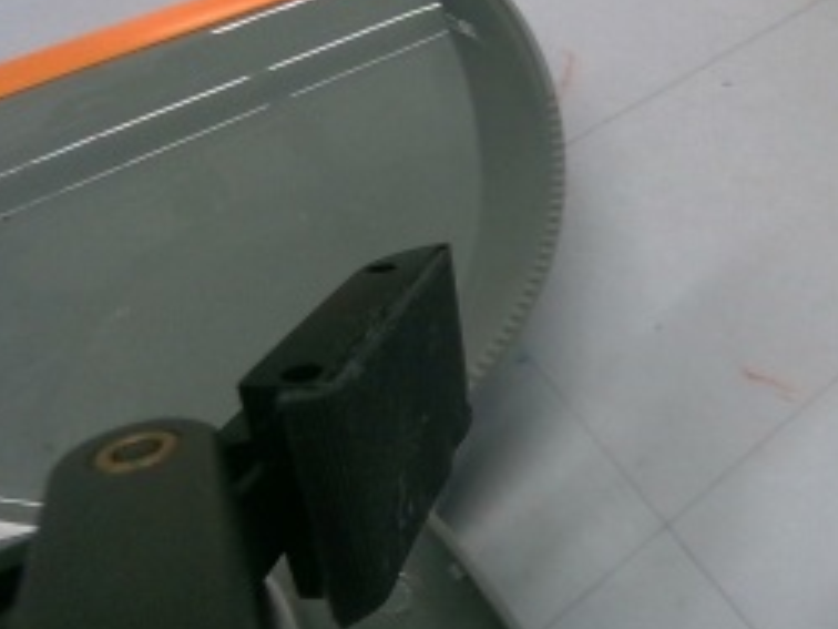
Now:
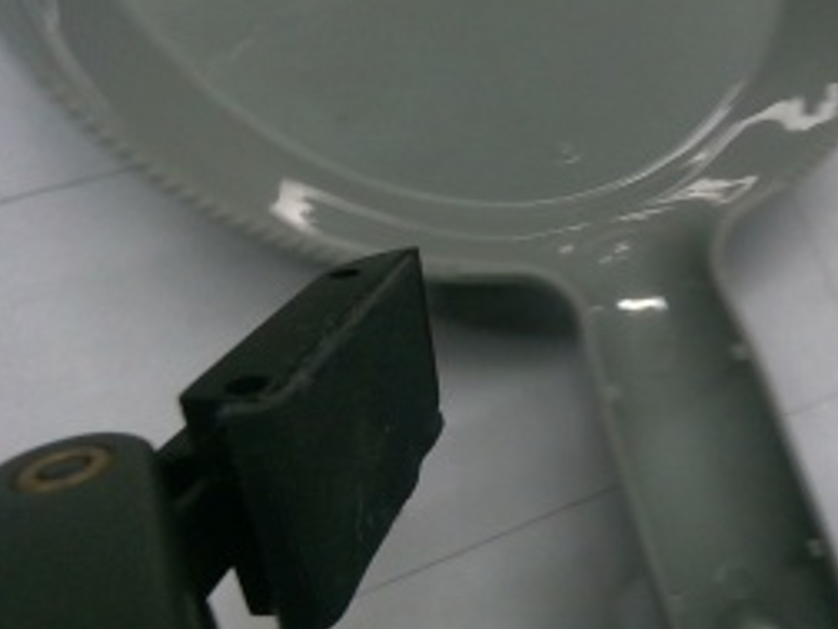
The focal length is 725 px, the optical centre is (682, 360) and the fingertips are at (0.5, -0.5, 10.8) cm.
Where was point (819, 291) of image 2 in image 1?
[591, 454]
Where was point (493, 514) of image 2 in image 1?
out of view
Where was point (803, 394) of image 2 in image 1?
[599, 565]
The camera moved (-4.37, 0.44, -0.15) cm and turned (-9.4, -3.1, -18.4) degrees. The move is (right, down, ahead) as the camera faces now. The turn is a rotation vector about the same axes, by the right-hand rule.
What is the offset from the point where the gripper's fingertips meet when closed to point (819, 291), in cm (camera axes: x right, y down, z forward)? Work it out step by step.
Match in image 1: (591, 454)
Lens distortion: small
With the camera's turn undone = (591, 454) rotated by (9.4, 3.1, 18.4) degrees = (625, 309)
Parallax in x = 625 − 819 = -194 px
Pixels from centre = 625 − 682 = -57 px
Depth = (focal length × move right − pixels from centre × move ahead) / parallax = (725 × (-4.37) − (-57) × (-0.15)) / (-194) = (-3168.25 − 8.55) / (-194) = -3176.8 / (-194) = 16.4 cm
Right of the camera = (x − centre x) × depth / focal length = (819 − 682) × 16.4 / 725 = 3.1 cm
Down from the camera = (y − centre y) × depth / focal length = (291 − 360) × 16.4 / 725 = -1.6 cm
From the fingertips = (right, down, depth) − fingertips = (3.1, -1.6, 16.4) − (0.5, -0.5, 10.8) = (2.6, -1.1, 5.6) cm
Between the fingers? no
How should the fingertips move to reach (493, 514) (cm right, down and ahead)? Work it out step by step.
Match in image 1: out of view, so can't triangulate
Estimated depth ≈ 14.1 cm
Right of the camera = (x − centre x) × depth / focal length = (493 − 682) × 14.1 / 725 = -3.7 cm
Down from the camera = (y − centre y) × depth / focal length = (514 − 360) × 14.1 / 725 = 3.0 cm
From the fingertips = (right, down, depth) − fingertips = (-3.7, 3.0, 14.1) − (0.5, -0.5, 10.8) = (-4.2, 3.5, 3.3) cm
Between the fingers? no
